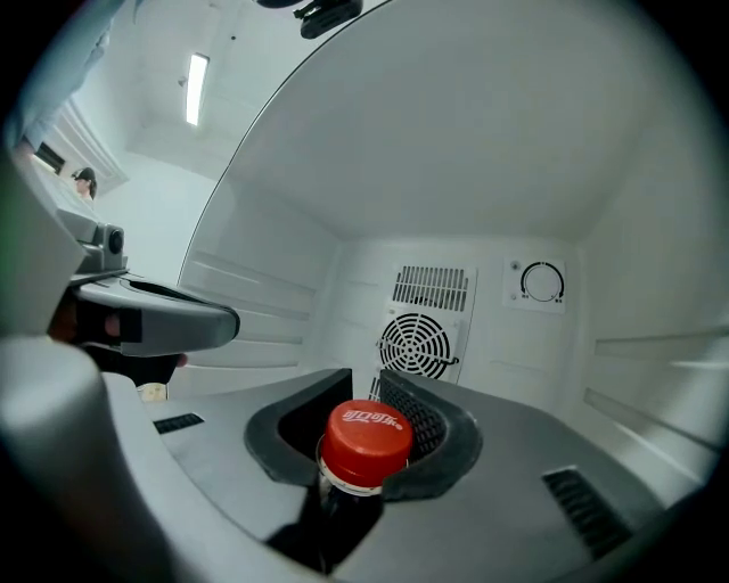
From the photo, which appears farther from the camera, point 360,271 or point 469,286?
point 360,271

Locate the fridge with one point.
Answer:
(480, 205)

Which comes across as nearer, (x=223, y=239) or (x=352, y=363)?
(x=223, y=239)

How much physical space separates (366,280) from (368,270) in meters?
0.016

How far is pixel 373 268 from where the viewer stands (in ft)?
0.819

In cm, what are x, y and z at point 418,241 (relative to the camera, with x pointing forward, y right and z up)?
(21.9, 6.9, 5.5)

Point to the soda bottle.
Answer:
(368, 443)

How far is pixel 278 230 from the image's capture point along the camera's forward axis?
208mm

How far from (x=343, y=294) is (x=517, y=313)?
229mm

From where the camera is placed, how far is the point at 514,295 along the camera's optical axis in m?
0.143

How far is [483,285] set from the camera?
16.3 cm

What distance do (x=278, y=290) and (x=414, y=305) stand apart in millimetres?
180

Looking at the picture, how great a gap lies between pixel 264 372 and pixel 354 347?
141 millimetres

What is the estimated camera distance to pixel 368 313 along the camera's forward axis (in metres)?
0.235

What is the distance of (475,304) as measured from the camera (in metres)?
0.163

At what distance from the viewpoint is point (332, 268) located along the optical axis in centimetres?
28.4

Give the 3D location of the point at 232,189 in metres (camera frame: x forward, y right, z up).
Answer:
(0.156, -0.156, 0.110)

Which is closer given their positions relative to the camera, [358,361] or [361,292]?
[358,361]

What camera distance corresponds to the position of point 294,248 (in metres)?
0.231
